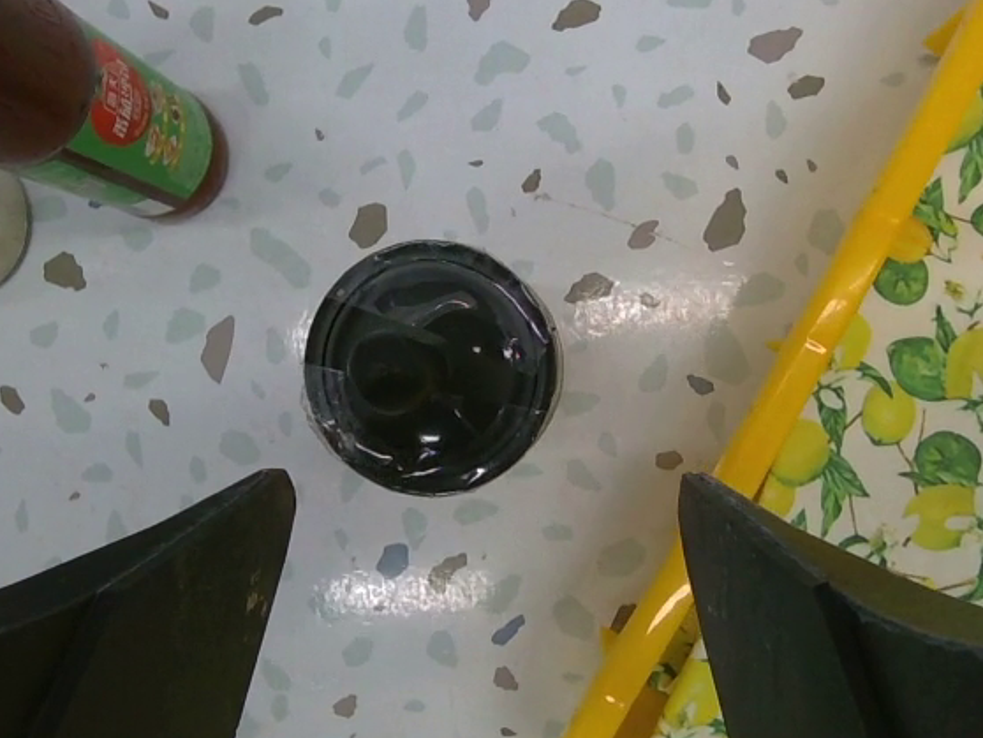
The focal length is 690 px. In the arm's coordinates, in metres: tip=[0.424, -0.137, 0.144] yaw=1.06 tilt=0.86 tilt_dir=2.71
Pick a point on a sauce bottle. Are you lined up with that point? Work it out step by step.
Sauce bottle: at (50, 103)
Going straight down, the gripper lands at: (492, 475)
Error right in the image ≈ -0.123 m
Error up in the image ≈ 0.097 m
Image right, in the arm's axes = (cos(yaw), sin(yaw)) = (cos(1.06), sin(1.06)) = (0.489, 0.872)
Image up, in the arm's axes = (-sin(yaw), cos(yaw)) = (-0.872, 0.489)
Move = error right * image right + error up * image up = -0.123 * (0.489, 0.872) + 0.097 * (-0.872, 0.489) = (-0.145, -0.060) m
New position = tip + move = (0.424, -0.137) + (-0.145, -0.060) = (0.279, -0.197) m
Distance to move = sqrt((-0.145)^2 + (-0.060)^2) = 0.157 m
Lined up (within 0.02 m)? 0.157 >= 0.02, so no
